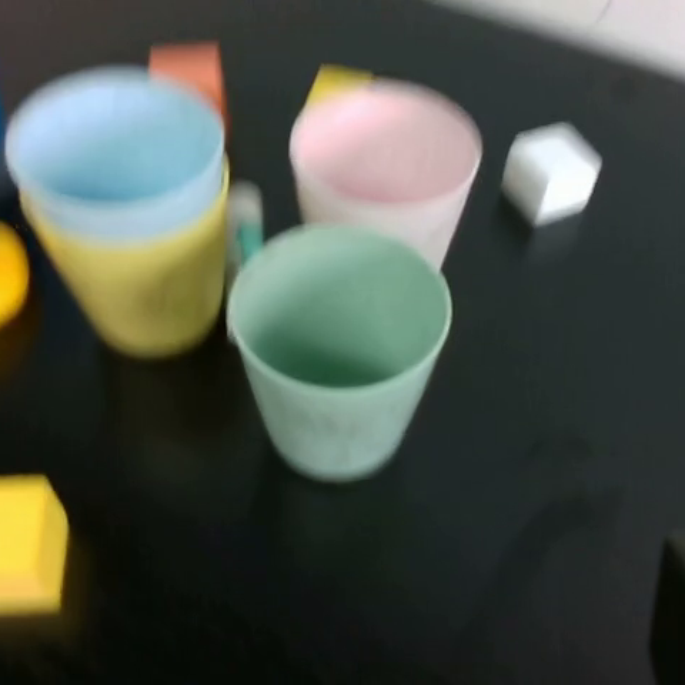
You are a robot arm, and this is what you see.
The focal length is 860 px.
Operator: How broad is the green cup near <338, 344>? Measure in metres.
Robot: Close to 0.079 metres.
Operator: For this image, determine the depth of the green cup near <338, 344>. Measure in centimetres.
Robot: Roughly 38.2 centimetres from the viewpoint.
